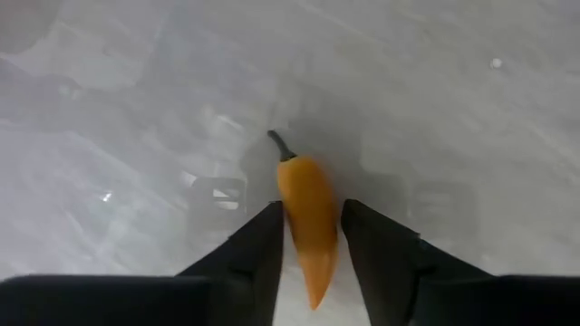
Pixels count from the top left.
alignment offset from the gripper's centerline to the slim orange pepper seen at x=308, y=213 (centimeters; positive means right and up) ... [-0.5, +0.9]
